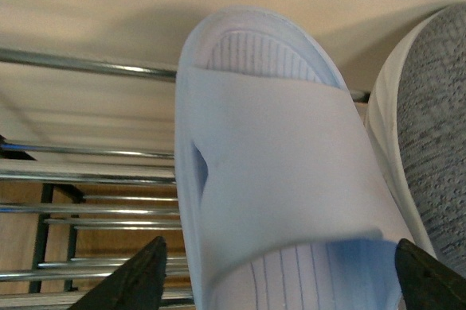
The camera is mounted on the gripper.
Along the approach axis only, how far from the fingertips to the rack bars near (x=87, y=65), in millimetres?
87 millimetres
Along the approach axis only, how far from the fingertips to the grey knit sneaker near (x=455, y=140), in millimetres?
67 millimetres
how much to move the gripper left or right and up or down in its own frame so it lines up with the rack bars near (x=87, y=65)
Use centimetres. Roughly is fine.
left 9 centimetres and up 4 centimetres
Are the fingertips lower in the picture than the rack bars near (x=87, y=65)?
yes
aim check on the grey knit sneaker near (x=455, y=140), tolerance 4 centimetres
no
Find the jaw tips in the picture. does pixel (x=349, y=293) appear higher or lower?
lower
